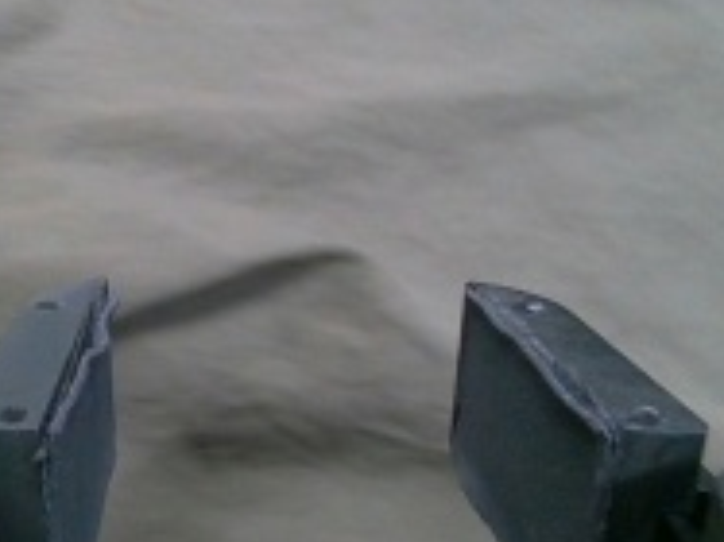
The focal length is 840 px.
what is distance of the spot at pixel (640,218) to the camera
[cm]
19.6
Am I right that the spot at pixel (280,420) is closer to the camera than the spot at pixel (482,214), or not?
yes
distance camera the spot at pixel (497,373)
[cm]
9.5
Quick one: depth of the spot at pixel (381,338)? [cm]
16.1
please estimate depth for the spot at pixel (187,226)
[cm]
16.4
distance from camera to the spot at pixel (667,230)? [cm]
19.6
